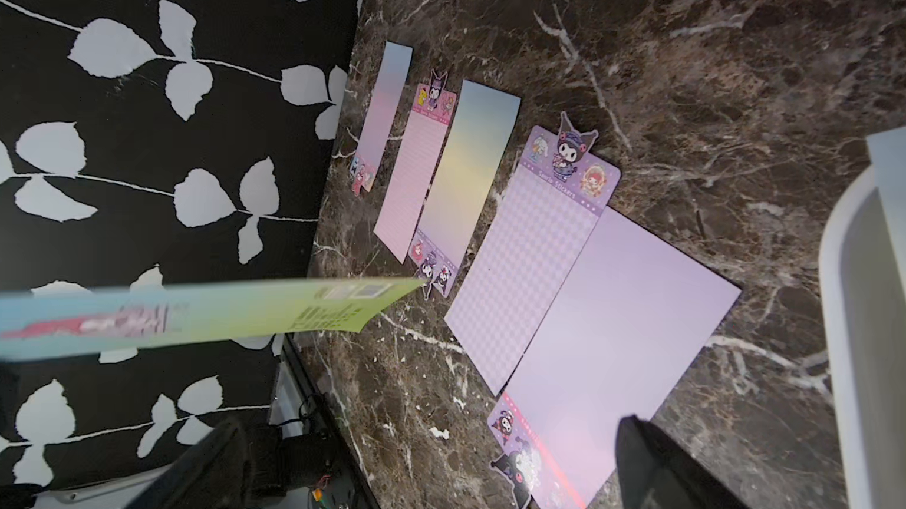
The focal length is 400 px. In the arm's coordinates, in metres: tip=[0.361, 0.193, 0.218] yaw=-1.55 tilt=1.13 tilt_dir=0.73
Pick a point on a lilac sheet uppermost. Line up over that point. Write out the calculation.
Lilac sheet uppermost: pixel (638, 307)
Going straight down, the gripper lands at: (747, 384)
Gap right in the image ~ -0.051 m
Gap up in the image ~ 0.040 m
Image right, in the arm's axes = (cos(yaw), sin(yaw)) = (cos(-1.55), sin(-1.55)) = (0.021, -1.000)
Image up, in the arm's axes = (-sin(yaw), cos(yaw)) = (1.000, 0.021)
Move = gap right * image right + gap up * image up = -0.051 * (0.021, -1.000) + 0.040 * (1.000, 0.021) = (0.039, 0.052) m
Target = tip + move = (0.361, 0.193) + (0.039, 0.052) = (0.400, 0.245) m
Length of the move = sqrt(0.039**2 + 0.052**2) = 0.065 m
Lined up to begin with (within 0.02 m)? 0.065 >= 0.02, so no
